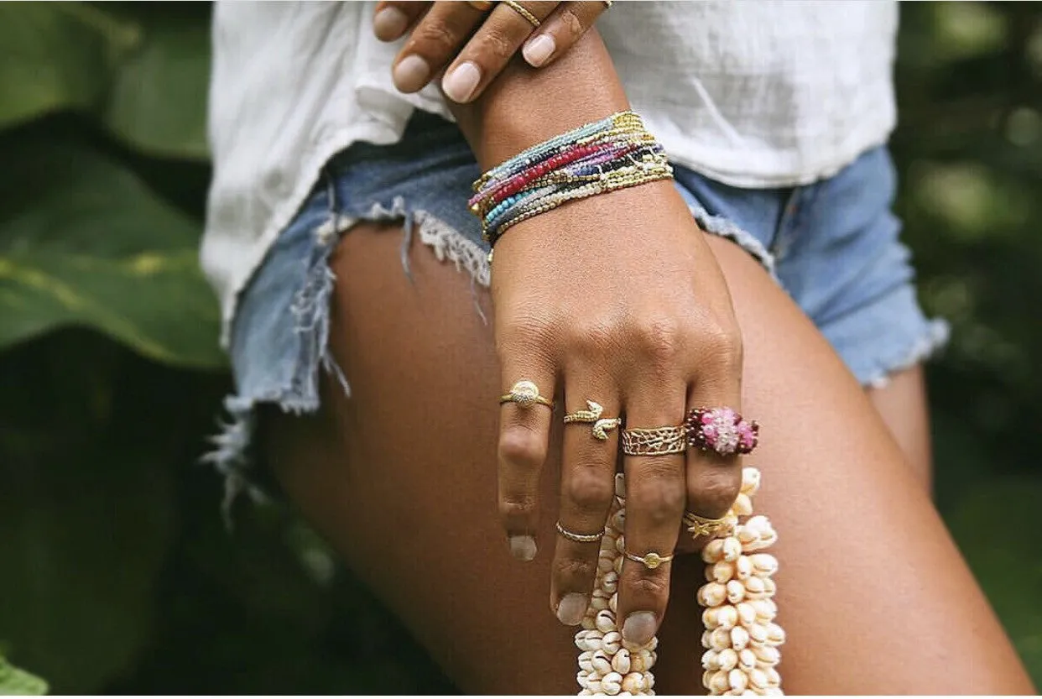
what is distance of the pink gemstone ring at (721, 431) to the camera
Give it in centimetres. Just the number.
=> 50.9
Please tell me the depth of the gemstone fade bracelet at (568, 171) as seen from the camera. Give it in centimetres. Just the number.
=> 53.9
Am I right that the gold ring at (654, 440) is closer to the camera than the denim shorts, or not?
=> Yes
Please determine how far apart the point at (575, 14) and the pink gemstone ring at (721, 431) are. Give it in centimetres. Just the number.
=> 14.8
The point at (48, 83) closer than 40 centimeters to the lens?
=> No
